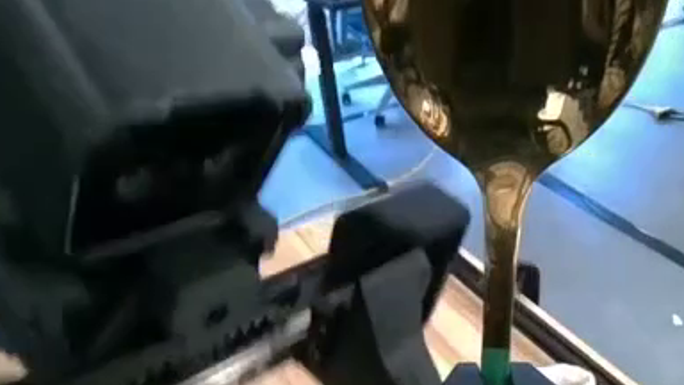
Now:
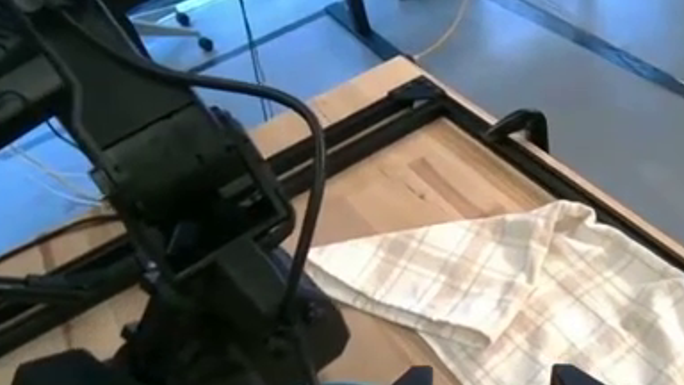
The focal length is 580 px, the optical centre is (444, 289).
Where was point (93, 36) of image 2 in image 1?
moved
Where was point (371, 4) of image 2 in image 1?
[350, 130]
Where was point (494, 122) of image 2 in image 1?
[483, 268]
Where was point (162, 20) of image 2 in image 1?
hidden
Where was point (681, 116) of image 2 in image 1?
[641, 262]
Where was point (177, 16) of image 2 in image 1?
hidden
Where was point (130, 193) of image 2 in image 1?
moved
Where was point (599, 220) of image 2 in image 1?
out of view
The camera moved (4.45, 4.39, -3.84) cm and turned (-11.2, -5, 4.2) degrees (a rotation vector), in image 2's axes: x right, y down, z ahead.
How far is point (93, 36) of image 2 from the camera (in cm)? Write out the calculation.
Match in image 1: it moved, so can't triangulate
Depth: about 30.5 cm
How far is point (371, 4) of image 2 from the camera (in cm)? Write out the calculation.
Match in image 1: (350, 130)
Lens distortion: small
With the camera's turn undone = (350, 130) rotated by (11.2, 5, -4.2) degrees = (380, 8)
Disparity in x = 380 - 371 = 9 px, too small to triangulate
Depth: about 303.4 cm
